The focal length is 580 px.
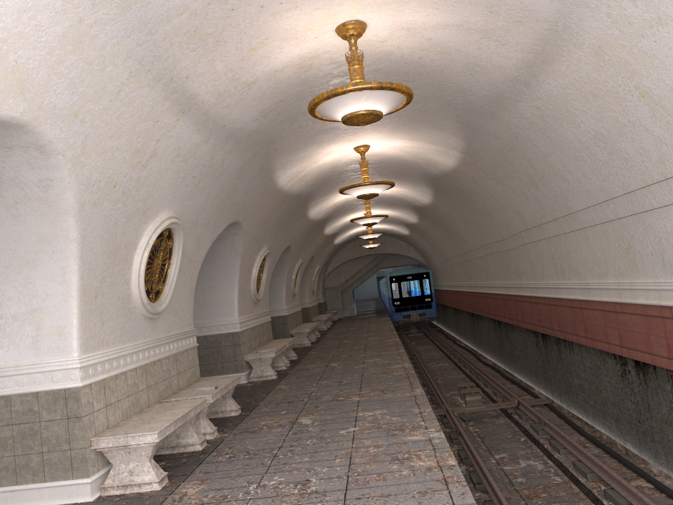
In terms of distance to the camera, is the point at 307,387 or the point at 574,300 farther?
the point at 307,387

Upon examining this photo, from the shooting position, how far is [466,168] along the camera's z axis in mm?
10379

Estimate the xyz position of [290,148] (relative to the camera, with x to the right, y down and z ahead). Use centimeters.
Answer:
(-70, -159, 893)

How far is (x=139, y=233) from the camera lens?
20.1ft

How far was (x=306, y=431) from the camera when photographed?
6574 millimetres

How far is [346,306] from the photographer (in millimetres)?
31888

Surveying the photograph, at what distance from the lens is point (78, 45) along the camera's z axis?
12.3 feet

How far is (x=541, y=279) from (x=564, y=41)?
602 centimetres

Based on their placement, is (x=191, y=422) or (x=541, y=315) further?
(x=541, y=315)

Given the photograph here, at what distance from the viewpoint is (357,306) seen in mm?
46991

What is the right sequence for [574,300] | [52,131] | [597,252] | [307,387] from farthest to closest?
[307,387], [574,300], [597,252], [52,131]

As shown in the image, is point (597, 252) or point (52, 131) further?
point (597, 252)

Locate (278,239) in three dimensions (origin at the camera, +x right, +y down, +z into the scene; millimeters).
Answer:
(-1352, -317, 13703)

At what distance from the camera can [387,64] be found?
21.7ft

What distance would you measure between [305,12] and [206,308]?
7.14m

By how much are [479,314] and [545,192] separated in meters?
9.24

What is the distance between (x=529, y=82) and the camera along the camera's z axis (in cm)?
605

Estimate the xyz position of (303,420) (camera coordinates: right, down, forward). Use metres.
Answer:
(-0.40, 2.06, 7.13)

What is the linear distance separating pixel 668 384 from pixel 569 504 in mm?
1714

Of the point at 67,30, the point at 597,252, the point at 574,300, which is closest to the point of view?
the point at 67,30

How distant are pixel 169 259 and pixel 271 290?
32.3 feet

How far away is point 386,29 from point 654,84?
244cm

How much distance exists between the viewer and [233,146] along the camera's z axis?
7.25 meters
